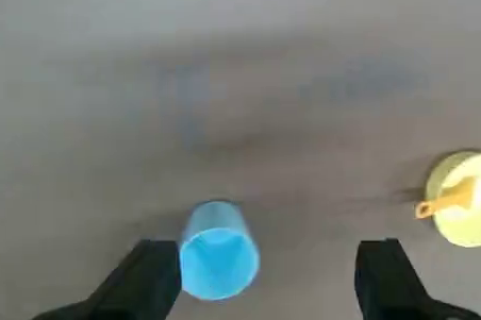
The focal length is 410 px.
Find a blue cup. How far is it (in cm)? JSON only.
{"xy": [217, 248], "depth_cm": 45.7}
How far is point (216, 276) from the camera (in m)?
0.42
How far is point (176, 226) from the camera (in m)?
0.45
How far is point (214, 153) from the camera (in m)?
0.44
